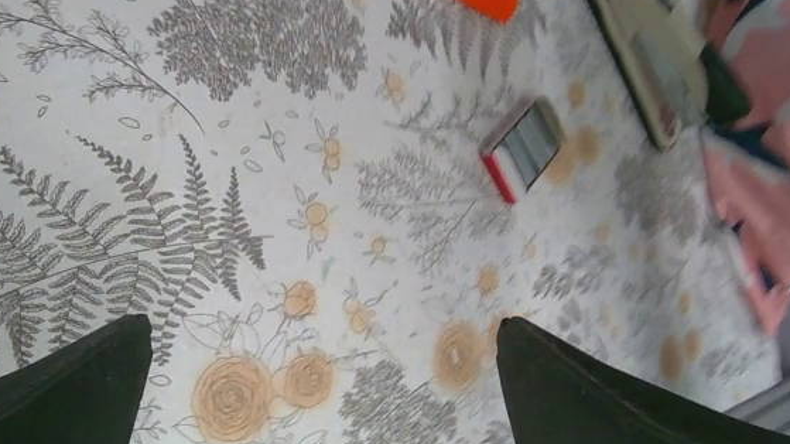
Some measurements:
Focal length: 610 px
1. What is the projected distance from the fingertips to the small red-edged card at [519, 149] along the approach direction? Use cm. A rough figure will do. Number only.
22
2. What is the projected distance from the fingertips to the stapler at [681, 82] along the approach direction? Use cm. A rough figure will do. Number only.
32
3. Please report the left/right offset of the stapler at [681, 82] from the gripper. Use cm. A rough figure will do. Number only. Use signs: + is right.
+27
